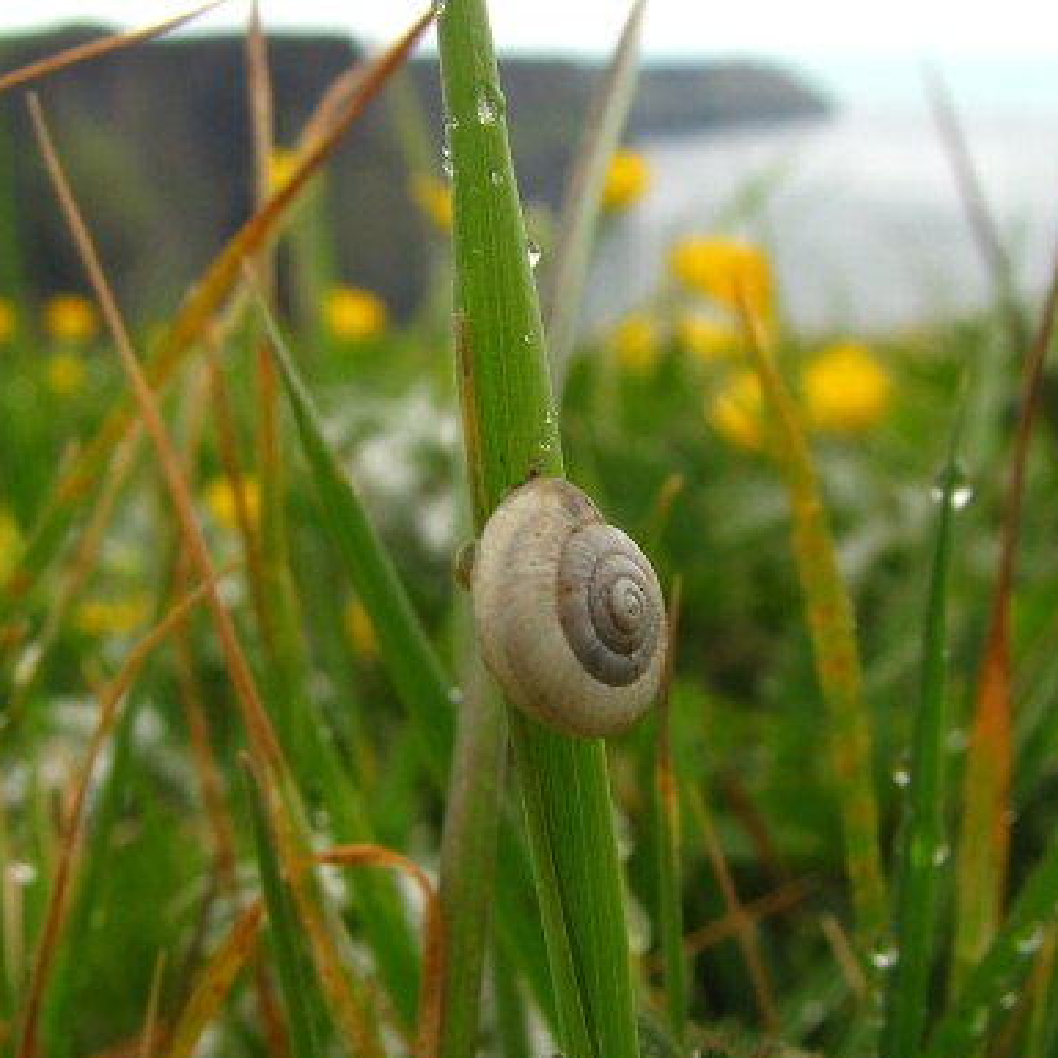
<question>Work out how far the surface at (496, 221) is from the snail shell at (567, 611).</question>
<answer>roughly 19 millimetres</answer>
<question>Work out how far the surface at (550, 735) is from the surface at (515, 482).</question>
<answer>roughly 12 millimetres</answer>
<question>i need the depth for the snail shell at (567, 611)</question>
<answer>Roughly 118 millimetres.</answer>
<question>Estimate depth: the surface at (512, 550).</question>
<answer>Looks like 118 millimetres.</answer>
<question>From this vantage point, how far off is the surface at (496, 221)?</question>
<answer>I'd say 120 millimetres.</answer>
